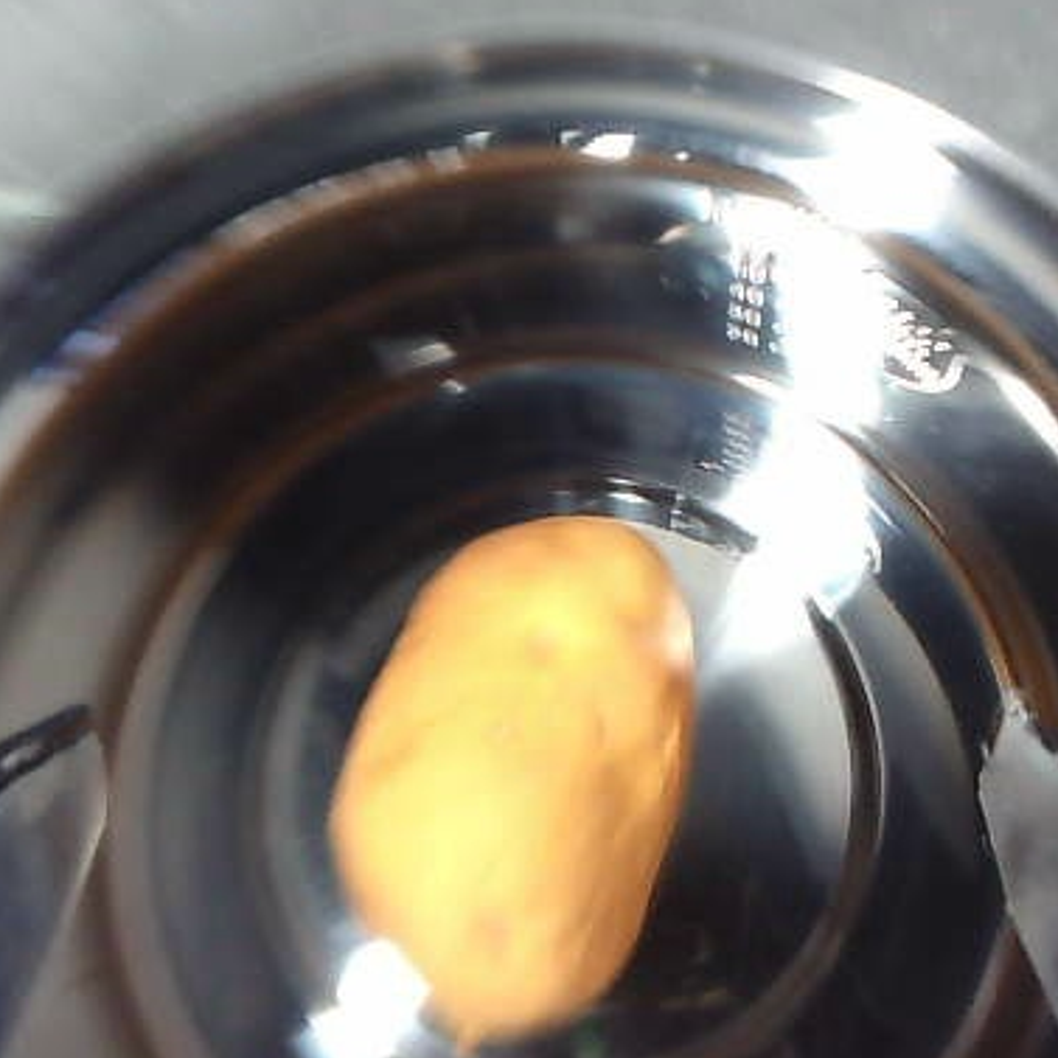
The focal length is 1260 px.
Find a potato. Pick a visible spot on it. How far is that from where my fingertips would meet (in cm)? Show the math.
Where the fingertips would meet: pixel (546, 742), depth ≈ 13.4 cm
Potato: pixel (514, 770), depth ≈ 20.2 cm
Ahead = object depth - fingertip depth = 20.2 - 13.4 = 6.8 cm
Right of the fingertips ≈ -0.5 cm
Down from the fingertips ≈ 1.8 cm
Straight-line distance = √(ahead² + right² + down²) = √(6.8² + (-0.5)² + 1.8²) = 7.1 cm
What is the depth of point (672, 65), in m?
0.208
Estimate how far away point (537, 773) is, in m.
0.202
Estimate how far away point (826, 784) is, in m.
0.276
